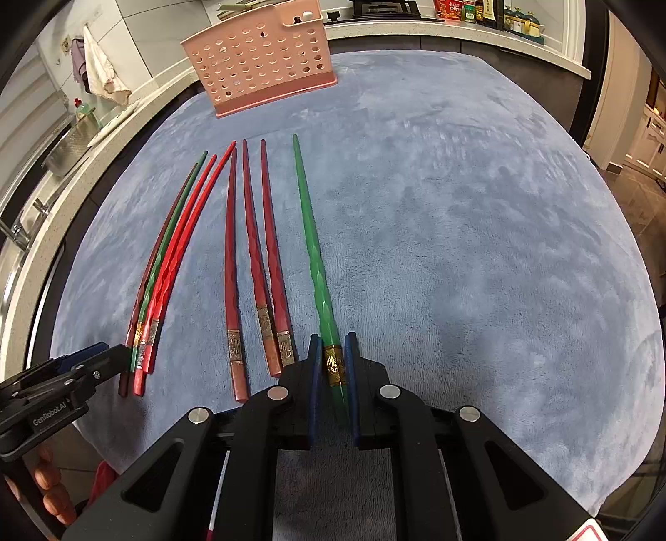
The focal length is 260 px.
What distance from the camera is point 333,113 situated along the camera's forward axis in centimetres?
23.4

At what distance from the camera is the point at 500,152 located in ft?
0.55

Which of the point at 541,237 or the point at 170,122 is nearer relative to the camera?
the point at 541,237

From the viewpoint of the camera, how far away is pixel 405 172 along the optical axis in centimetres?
17.2

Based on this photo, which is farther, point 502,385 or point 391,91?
point 391,91

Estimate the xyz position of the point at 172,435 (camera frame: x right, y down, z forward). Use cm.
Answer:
(-4.5, 4.3, 5.1)

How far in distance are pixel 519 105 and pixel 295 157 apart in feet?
0.98

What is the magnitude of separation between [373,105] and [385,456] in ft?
0.98

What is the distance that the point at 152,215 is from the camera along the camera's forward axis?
0.711ft

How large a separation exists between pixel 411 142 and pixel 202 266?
0.628 ft

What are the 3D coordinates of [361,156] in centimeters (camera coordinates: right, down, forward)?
(2.1, -9.9, 18.9)

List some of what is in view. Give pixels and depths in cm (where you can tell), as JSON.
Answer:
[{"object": "green chopstick", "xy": [310, 232], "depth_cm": 15.9}, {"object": "pink holder", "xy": [262, 62]}]

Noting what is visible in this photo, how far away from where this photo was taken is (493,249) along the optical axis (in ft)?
0.43

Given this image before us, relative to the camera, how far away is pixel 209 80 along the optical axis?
0.799 ft

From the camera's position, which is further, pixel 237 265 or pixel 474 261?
pixel 237 265

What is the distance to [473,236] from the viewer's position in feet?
0.45

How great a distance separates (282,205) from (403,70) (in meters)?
0.31

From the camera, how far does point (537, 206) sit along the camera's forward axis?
139 millimetres
